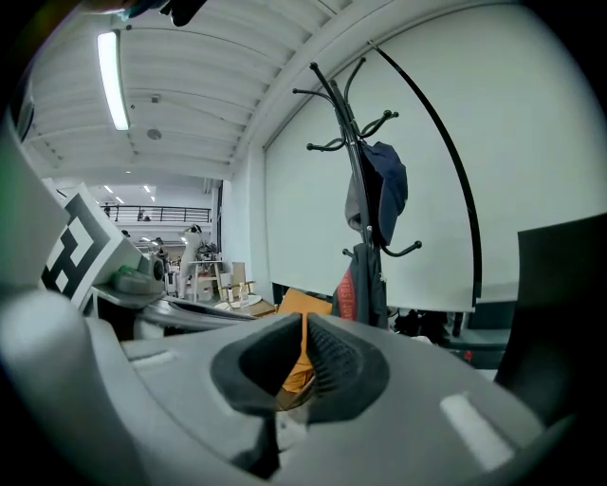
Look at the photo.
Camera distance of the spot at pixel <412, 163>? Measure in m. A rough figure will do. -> 0.5 m.
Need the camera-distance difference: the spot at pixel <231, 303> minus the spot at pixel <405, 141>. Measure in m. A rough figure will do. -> 0.6 m.
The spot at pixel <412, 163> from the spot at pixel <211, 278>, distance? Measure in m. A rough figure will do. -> 3.1 m.
